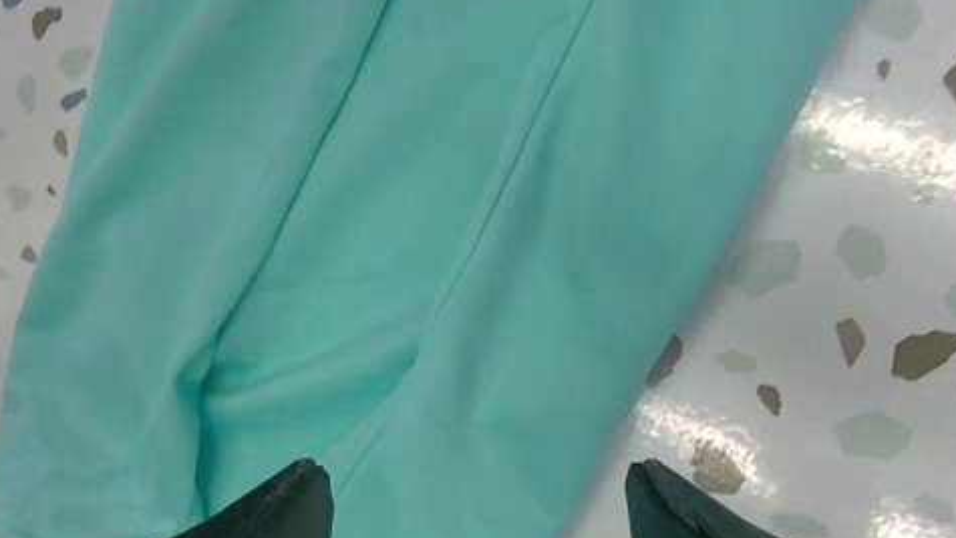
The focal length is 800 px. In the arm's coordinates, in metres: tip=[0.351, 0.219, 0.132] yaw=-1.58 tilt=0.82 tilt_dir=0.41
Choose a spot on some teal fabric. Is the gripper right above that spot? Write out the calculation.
Teal fabric: pixel (429, 146)
Spot straight below the gripper: (625, 386)
Offset right in the image ≈ -0.069 m
Offset up in the image ≈ 0.079 m
Image right, in the arm's axes = (cos(yaw), sin(yaw)) = (cos(-1.58), sin(-1.58)) = (-0.009, -1.000)
Image up, in the arm's axes = (-sin(yaw), cos(yaw)) = (1.000, -0.009)
Move = offset right × image right + offset up × image up = -0.069 × (-0.009, -1.000) + 0.079 × (1.000, -0.009) = (0.080, 0.068) m
Goal = tip + move = (0.351, 0.219) + (0.080, 0.068) = (0.431, 0.287) m
Distance to move = √(0.080² + 0.068²) = 0.105 m
Lined up (within 0.02 m)? 0.105 ≥ 0.02, so no
